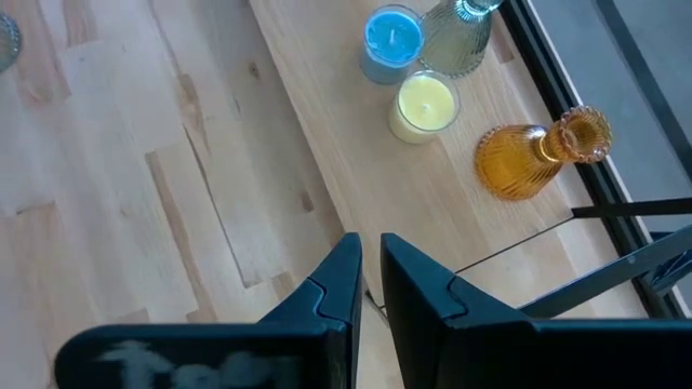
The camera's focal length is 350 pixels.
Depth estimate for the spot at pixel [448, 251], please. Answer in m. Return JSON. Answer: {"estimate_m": 0.299}
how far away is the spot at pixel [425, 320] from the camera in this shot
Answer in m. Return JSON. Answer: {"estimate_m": 0.067}
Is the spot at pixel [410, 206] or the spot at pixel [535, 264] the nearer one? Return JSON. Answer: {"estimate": "spot at pixel [410, 206]"}
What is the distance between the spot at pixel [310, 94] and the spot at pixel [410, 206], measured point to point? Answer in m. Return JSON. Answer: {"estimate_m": 0.131}
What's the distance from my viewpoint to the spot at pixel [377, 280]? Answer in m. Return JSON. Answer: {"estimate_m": 0.292}
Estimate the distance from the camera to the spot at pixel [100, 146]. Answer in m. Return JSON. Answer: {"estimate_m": 0.332}
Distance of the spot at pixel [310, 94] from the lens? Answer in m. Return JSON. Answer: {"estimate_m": 0.309}
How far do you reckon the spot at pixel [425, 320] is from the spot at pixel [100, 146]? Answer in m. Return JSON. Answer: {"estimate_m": 0.369}
